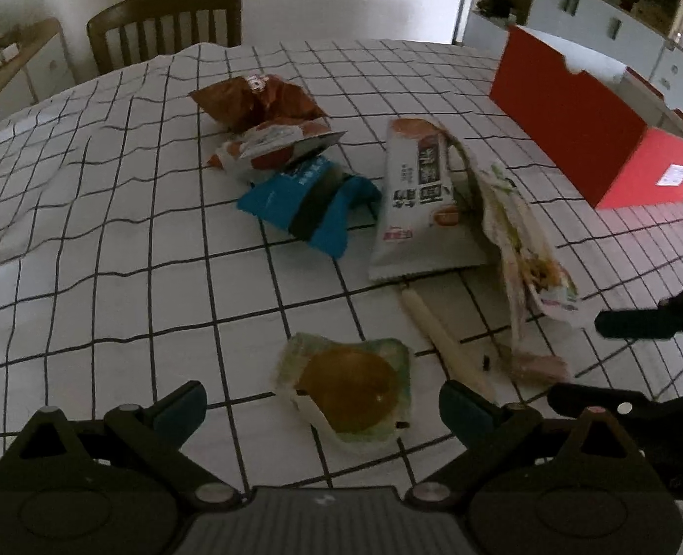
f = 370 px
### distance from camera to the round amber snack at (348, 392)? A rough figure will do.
Approximately 14cm

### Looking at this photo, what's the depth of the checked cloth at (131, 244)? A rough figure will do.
Approximately 22cm

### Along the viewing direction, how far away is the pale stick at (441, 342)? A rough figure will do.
Approximately 19cm

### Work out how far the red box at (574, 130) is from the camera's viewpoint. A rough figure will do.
Approximately 29cm

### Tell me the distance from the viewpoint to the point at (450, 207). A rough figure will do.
Approximately 20cm

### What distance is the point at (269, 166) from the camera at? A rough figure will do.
Approximately 21cm

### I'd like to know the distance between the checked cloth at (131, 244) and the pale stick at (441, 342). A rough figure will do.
Approximately 20cm

